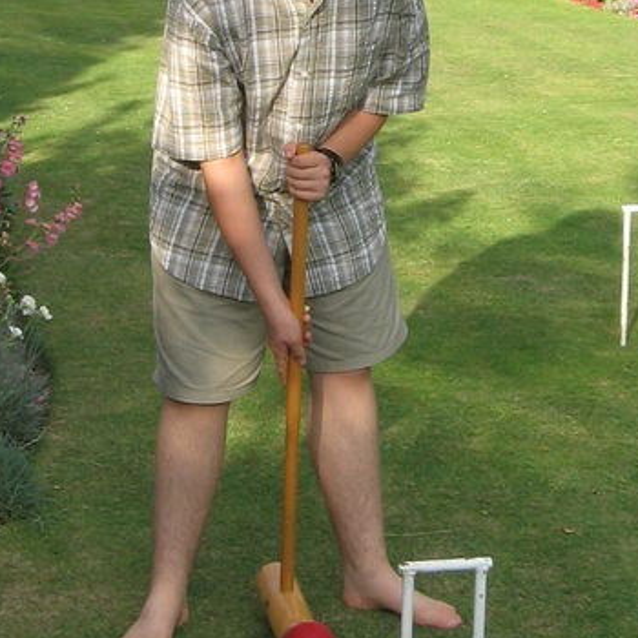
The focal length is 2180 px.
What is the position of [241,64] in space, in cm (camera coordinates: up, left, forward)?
(51, 16, 437)

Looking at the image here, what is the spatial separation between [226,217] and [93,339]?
8.68 feet

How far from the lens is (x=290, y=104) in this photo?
14.5 feet

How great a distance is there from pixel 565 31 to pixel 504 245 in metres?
5.65

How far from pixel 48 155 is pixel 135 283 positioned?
208 cm

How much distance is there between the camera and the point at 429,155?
9.84 m

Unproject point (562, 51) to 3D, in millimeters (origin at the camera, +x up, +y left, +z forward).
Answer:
(1581, -1439, 12811)

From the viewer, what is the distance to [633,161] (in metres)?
9.76

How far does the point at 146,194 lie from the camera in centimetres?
890

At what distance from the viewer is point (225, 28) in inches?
170

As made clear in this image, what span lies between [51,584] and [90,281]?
269cm

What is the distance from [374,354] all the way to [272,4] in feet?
2.65

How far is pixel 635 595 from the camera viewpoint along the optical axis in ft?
16.4

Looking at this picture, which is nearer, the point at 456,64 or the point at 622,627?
the point at 622,627

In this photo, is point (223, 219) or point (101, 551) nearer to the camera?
point (223, 219)

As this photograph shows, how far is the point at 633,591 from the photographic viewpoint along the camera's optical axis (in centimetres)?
503

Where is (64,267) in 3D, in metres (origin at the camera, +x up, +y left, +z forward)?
(0.19, 0.90, 7.79)

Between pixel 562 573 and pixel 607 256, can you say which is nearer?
pixel 562 573

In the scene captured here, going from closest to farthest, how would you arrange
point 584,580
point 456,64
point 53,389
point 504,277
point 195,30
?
point 195,30 < point 584,580 < point 53,389 < point 504,277 < point 456,64

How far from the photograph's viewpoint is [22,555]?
17.1ft

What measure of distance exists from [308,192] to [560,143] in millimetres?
5913

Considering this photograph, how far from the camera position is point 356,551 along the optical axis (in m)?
4.83

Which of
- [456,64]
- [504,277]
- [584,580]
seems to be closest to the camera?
[584,580]
